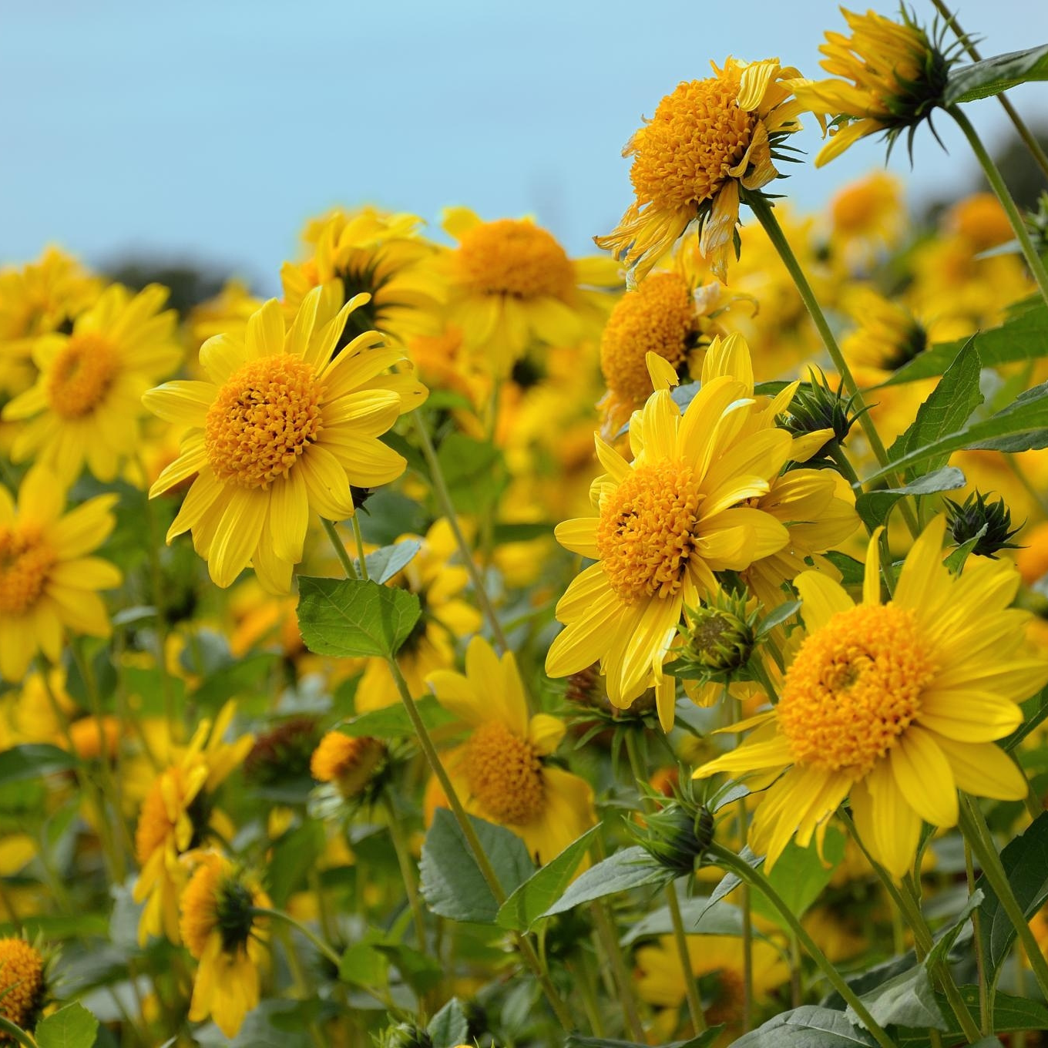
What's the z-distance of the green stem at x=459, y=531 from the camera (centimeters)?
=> 53.8 centimeters.
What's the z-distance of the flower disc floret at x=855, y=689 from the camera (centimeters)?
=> 35.1 centimeters.
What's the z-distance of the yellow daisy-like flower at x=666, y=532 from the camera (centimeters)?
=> 39.0 centimeters.
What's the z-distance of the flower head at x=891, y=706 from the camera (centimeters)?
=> 35.0 centimeters.
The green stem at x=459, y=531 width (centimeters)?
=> 0.3 centimeters.
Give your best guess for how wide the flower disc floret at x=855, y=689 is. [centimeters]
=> 3.4 centimeters.
